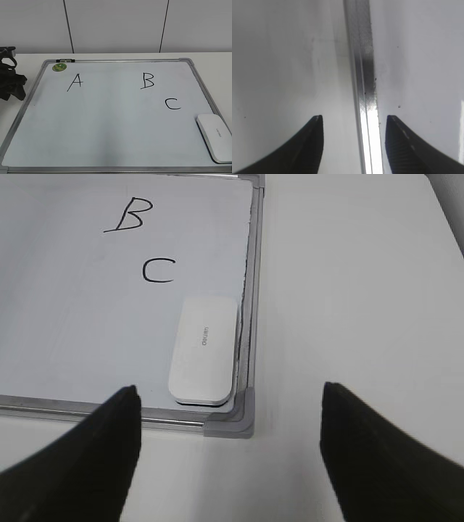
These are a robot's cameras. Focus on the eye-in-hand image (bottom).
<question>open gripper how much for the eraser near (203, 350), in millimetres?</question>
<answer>63 millimetres.</answer>
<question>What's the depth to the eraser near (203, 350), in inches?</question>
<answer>14.2 inches.</answer>
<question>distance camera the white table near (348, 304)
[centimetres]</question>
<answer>43.6 centimetres.</answer>
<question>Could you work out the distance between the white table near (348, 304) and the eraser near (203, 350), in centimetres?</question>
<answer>19.4 centimetres.</answer>
